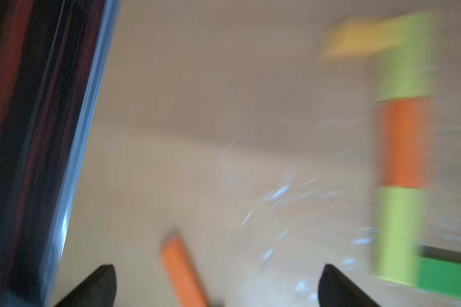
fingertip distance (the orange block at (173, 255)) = 196mm.
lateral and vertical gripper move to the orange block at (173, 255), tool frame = Left: 48mm, down: 141mm.
